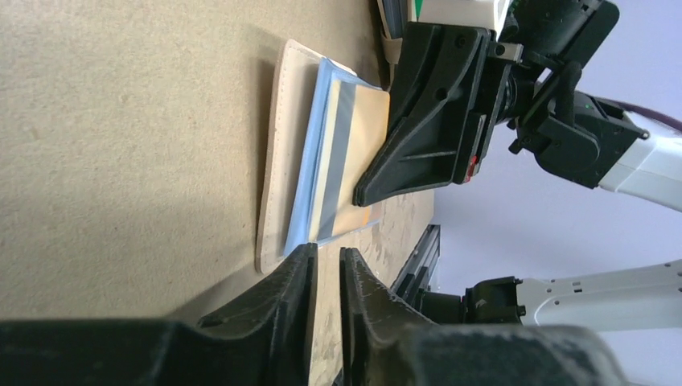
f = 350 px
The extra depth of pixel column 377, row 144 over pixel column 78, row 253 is 5 inches.
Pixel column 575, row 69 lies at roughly 10 inches from the camera.
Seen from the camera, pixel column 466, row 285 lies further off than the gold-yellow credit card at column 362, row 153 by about 23 inches.
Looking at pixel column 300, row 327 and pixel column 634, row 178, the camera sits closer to pixel column 300, row 327.
